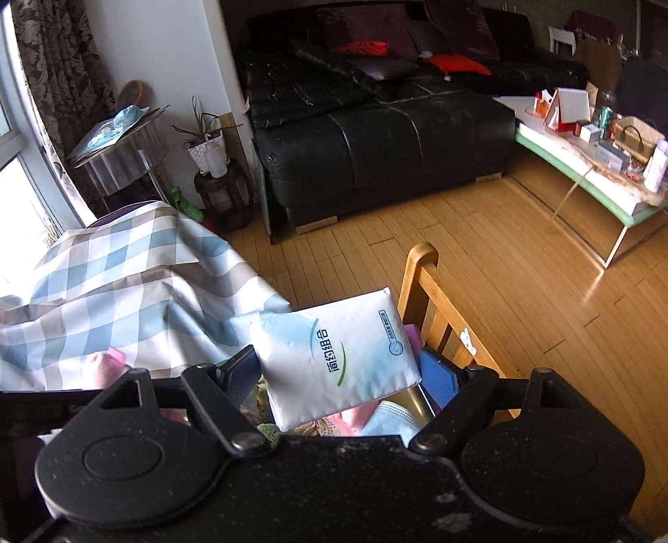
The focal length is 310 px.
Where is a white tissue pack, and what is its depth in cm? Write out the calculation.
Position in the image: (338, 351)
Edges: (265, 376), (404, 328)
Size in the image = sqrt((404 - 265)**2 + (376 - 328)**2) = 147 px
True size ~ 6.2 cm
Distance from the camera = focal length * true size / size in the image = 310 * 6.2 / 147 = 13.1 cm
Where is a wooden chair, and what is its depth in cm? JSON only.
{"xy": [422, 276], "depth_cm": 32.5}
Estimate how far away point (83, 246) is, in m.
0.56
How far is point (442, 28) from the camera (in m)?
1.63
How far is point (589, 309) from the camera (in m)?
0.73
